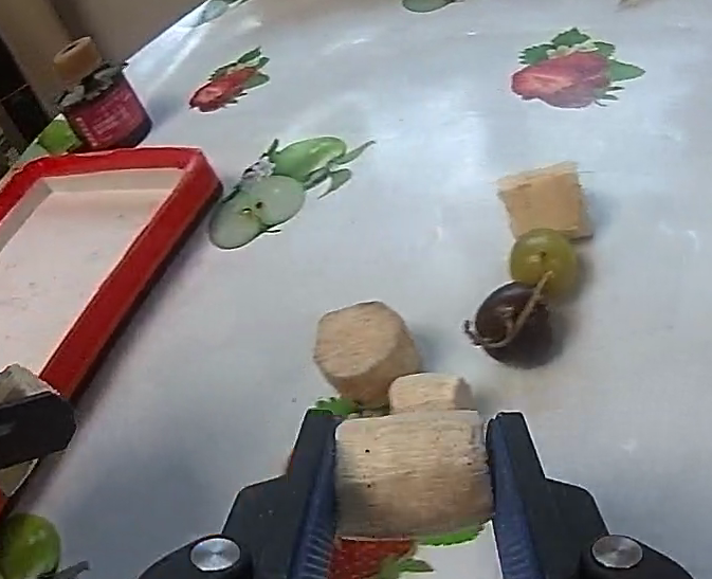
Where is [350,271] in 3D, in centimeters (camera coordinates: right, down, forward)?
(-0.2, -0.8, 29.0)

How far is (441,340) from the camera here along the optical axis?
0.25 meters

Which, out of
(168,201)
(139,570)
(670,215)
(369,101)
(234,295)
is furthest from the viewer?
(369,101)

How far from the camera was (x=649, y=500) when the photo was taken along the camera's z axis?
0.573ft

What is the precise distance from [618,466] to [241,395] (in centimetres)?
14.9

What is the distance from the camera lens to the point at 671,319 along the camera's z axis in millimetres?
214

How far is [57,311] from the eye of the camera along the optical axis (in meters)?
0.35

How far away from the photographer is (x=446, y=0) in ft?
1.52

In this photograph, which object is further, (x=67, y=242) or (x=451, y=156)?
(x=67, y=242)

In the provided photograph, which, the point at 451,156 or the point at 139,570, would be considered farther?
the point at 451,156

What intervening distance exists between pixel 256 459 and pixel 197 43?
469mm

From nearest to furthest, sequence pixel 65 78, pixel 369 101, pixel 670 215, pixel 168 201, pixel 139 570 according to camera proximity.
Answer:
pixel 139 570 → pixel 670 215 → pixel 168 201 → pixel 369 101 → pixel 65 78

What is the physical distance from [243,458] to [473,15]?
0.35 metres

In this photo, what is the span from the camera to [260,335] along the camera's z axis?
0.927ft

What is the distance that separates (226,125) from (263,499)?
0.38 meters

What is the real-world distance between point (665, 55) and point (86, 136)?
40.5cm

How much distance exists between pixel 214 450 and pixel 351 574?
0.08 metres

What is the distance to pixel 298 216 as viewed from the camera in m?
0.33

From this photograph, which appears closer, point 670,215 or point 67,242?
point 670,215

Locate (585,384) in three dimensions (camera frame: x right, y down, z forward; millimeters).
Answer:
(77, 33, 210)

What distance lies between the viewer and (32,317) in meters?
0.35

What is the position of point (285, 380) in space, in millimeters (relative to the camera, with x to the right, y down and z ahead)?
(-29, 37, 259)

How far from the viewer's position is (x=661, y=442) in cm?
18.5
